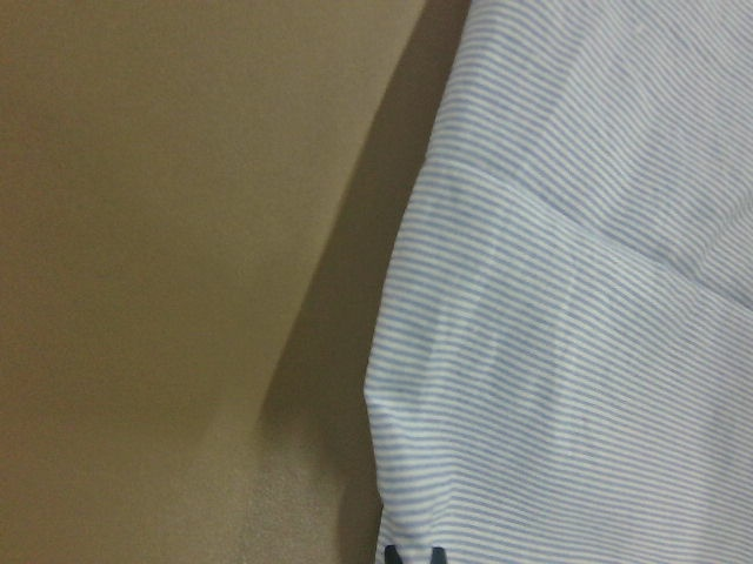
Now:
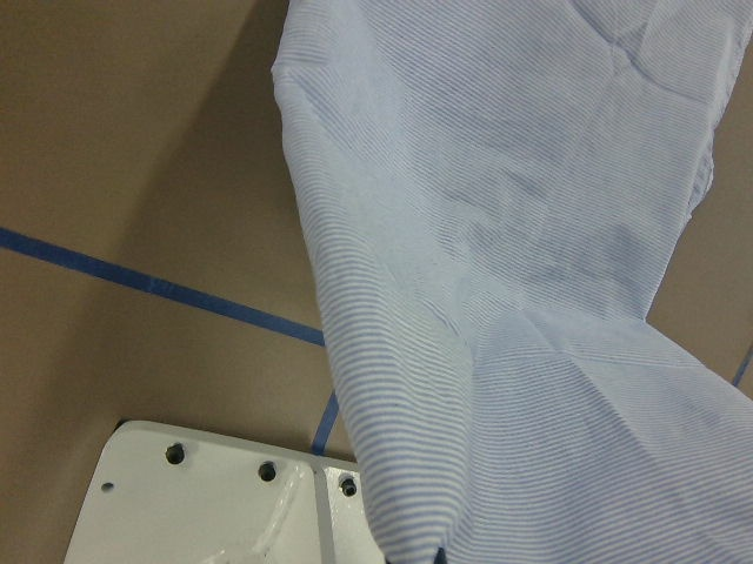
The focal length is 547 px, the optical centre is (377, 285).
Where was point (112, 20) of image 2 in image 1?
out of view
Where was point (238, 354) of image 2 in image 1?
out of view
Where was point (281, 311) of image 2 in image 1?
out of view
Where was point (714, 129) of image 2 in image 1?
out of view
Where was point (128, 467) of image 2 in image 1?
out of view
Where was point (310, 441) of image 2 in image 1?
out of view
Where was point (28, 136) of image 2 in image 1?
out of view
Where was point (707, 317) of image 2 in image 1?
out of view
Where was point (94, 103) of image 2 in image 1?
out of view
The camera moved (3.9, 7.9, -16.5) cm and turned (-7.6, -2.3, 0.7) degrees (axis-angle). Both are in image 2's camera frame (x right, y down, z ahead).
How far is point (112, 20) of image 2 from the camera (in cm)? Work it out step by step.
In image 1: out of view, so can't triangulate
Depth by eye: about 28.2 cm
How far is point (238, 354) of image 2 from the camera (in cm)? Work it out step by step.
In image 1: out of view, so can't triangulate
Depth by eye: about 34.1 cm
